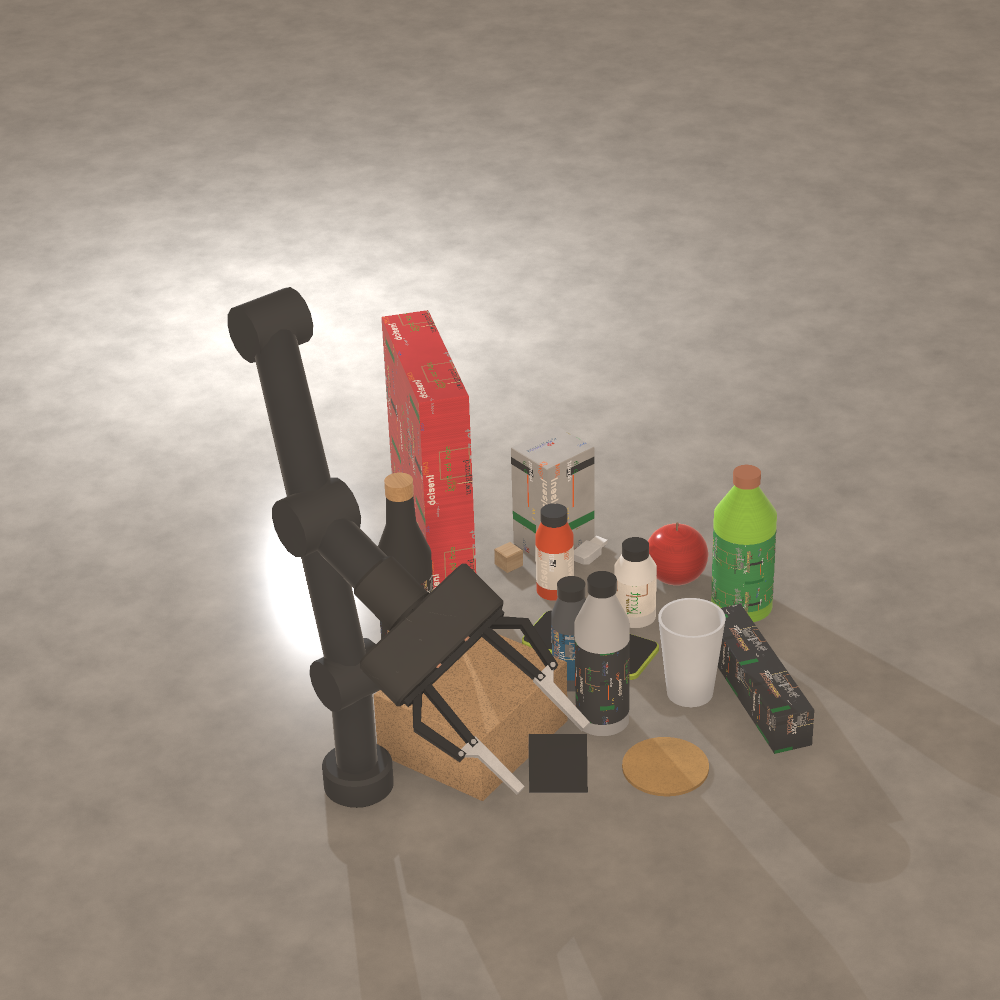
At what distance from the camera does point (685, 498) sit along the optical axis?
2654mm

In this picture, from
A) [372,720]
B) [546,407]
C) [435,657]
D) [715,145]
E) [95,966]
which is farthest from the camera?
[715,145]

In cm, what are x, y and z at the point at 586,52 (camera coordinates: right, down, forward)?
(15.2, -78.7, 384.9)

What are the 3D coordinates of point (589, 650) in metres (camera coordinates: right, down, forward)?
(0.091, 0.153, 2.226)

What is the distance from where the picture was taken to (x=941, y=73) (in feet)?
12.224

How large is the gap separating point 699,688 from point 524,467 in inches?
14.12

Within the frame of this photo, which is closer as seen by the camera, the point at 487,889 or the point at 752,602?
the point at 487,889

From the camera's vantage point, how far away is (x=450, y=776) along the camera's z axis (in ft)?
7.263

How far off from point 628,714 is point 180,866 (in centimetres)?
49.1

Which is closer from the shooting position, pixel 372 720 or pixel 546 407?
pixel 372 720

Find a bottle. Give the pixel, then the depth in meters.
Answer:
(744,546), 2.383 meters

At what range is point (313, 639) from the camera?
2.437 m

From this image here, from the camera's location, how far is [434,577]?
240.2cm

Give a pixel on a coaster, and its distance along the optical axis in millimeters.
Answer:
(665,766), 2234 millimeters

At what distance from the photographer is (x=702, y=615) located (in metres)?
2.316

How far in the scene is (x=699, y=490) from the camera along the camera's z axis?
266.8 centimetres

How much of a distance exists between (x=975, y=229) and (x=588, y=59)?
2.903 ft

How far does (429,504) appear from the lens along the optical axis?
234.9 cm

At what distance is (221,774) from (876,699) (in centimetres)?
69.3
